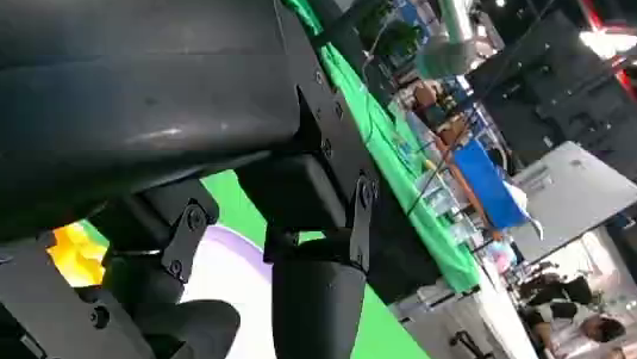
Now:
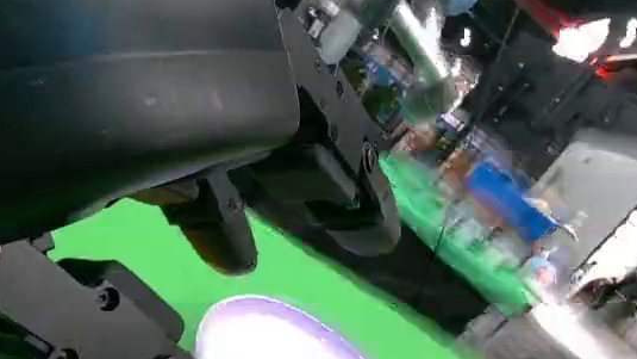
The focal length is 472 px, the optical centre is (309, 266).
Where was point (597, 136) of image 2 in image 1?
[592, 142]
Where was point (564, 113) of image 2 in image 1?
[571, 109]
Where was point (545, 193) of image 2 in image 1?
[527, 184]
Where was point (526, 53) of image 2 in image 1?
[556, 34]
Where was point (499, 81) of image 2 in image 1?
[519, 58]
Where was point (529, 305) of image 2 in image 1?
[478, 286]
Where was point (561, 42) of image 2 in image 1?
[594, 31]
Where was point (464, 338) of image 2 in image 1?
[410, 301]
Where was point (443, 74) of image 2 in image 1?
[466, 35]
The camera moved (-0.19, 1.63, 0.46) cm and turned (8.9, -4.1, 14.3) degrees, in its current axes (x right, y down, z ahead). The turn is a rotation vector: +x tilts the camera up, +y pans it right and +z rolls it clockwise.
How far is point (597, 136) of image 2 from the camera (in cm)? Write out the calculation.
Match in image 1: (592, 142)
Lens distortion: small
With the camera's turn undone = (592, 142) rotated by (-8.9, 4.1, -14.3) degrees = (596, 144)
Parallax in y = 144 - 136 = 8 px, too small to triangulate
Depth by eye ≈ 208.6 cm
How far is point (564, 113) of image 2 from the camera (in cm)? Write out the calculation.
Match in image 1: (571, 109)
Lens distortion: small
With the camera's turn undone = (571, 109) rotated by (-8.9, 4.1, -14.3) degrees = (564, 120)
Parallax in y = 120 - 113 = 7 px, too small to triangulate
Depth by eye ≈ 217.1 cm
